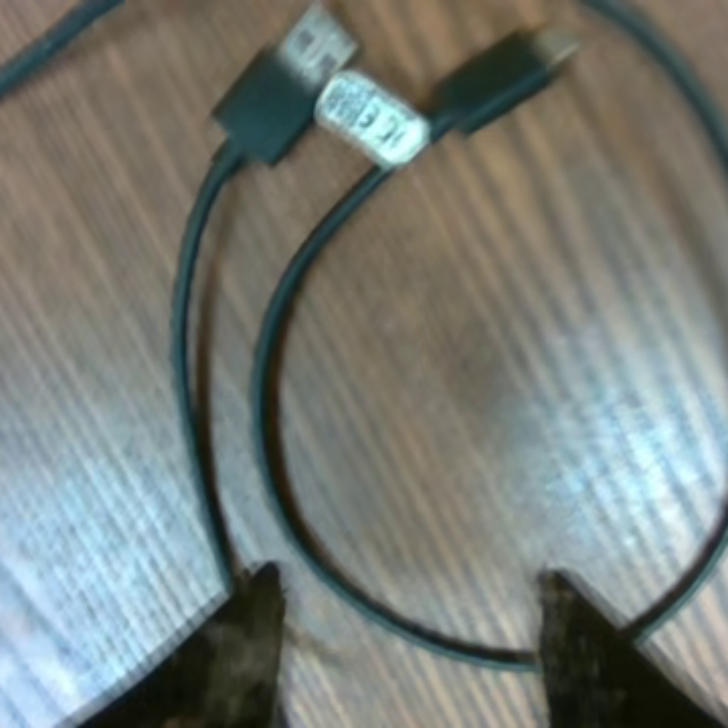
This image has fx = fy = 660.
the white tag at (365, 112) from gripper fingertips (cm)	9.1
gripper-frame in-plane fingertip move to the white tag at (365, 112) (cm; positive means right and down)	-1.0, -6.0
